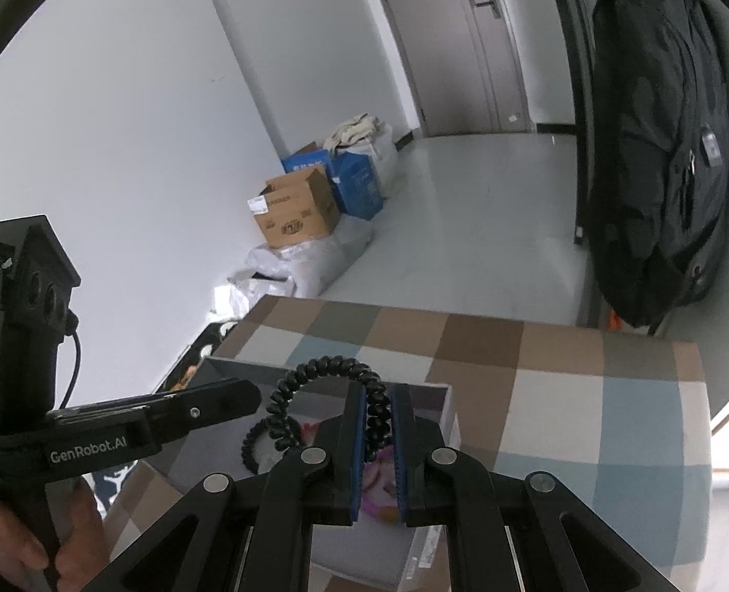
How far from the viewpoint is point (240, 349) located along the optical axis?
31.4 cm

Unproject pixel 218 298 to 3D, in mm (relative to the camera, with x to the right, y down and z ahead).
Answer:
(-518, 5, 1047)

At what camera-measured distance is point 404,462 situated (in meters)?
0.077

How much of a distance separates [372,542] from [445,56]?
2.514 meters

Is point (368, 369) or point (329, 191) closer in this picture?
point (368, 369)

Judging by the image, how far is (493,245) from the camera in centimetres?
102.0

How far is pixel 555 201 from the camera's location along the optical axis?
1117 millimetres

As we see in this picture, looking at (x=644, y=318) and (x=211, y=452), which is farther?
(x=644, y=318)

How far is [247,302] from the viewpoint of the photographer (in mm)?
1044

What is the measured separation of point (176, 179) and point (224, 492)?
43.91 inches

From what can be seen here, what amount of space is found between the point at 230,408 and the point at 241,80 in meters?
1.328

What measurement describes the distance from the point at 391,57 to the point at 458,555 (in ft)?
8.489

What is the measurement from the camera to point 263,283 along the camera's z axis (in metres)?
1.093

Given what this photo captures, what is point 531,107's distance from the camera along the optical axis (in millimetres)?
1721

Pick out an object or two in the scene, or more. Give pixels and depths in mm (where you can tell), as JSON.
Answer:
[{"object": "open grey box", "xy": [425, 546], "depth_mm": 107}, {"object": "checked tablecloth", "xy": [578, 416], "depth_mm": 156}, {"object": "large black backpack", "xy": [660, 158]}, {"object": "black spiral hair tie", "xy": [329, 365]}]

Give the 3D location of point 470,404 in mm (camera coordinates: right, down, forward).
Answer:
(69, 71, 194)

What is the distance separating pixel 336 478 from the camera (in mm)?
72

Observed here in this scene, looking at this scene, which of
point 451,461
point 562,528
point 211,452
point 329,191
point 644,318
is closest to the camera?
point 562,528
